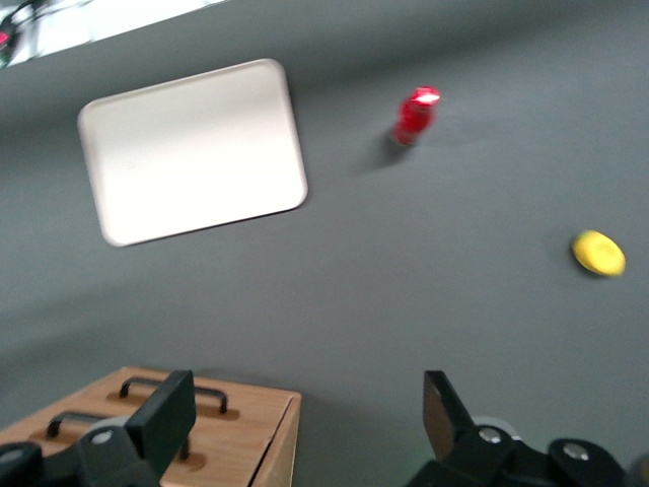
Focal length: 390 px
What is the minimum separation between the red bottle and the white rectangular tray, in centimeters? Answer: Approximately 16 cm
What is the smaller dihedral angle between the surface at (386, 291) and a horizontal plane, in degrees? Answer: Approximately 0 deg
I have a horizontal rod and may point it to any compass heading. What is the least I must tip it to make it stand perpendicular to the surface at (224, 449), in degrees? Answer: Approximately 2 deg
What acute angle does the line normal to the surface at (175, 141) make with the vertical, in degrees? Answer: Approximately 0 deg
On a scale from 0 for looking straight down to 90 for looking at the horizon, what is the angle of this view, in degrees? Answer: Approximately 4 deg
